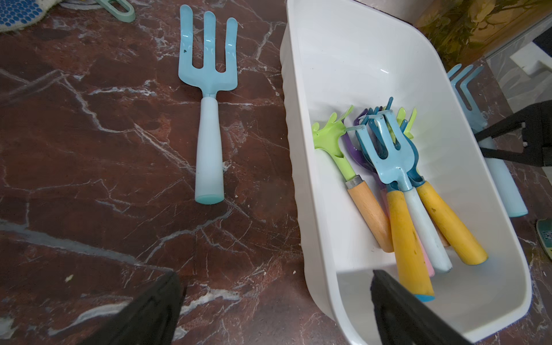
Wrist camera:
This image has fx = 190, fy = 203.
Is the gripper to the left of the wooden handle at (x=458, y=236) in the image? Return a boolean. True
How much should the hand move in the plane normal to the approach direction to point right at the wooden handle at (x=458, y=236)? 0.22 m to the right, 0.08 m down
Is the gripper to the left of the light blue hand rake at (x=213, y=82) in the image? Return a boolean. False
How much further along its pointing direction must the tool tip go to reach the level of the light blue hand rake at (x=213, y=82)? 0.18 m
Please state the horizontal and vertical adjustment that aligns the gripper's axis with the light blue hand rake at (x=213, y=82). 0.07 m to the left, 0.07 m up
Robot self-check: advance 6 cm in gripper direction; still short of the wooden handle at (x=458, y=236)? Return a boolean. True
